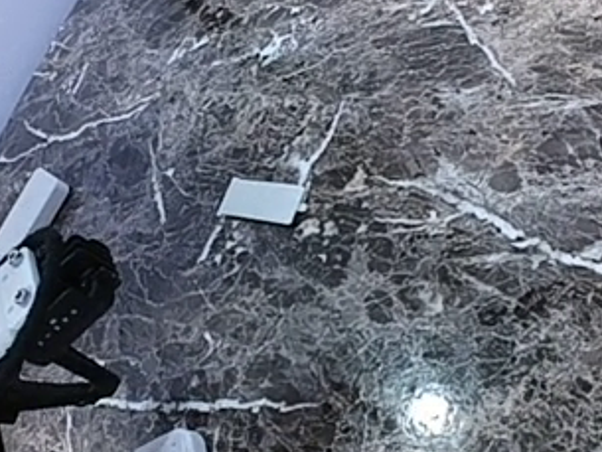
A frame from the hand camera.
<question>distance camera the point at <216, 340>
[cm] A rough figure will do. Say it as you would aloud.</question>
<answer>Thirty-seven centimetres.</answer>
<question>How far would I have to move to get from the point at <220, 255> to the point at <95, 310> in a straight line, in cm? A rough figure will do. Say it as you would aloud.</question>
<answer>Fourteen centimetres.</answer>
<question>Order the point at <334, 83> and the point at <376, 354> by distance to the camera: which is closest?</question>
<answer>The point at <376, 354>.</answer>
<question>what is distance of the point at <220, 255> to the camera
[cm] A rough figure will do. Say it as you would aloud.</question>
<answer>Forty centimetres.</answer>
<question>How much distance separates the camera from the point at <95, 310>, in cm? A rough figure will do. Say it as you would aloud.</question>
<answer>Twenty-six centimetres.</answer>
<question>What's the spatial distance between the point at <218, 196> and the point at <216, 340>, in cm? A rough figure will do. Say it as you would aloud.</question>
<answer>Ten centimetres.</answer>
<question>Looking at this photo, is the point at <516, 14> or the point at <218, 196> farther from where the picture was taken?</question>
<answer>The point at <218, 196>.</answer>
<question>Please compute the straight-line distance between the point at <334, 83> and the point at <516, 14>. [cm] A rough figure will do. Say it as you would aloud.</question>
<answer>Twelve centimetres.</answer>
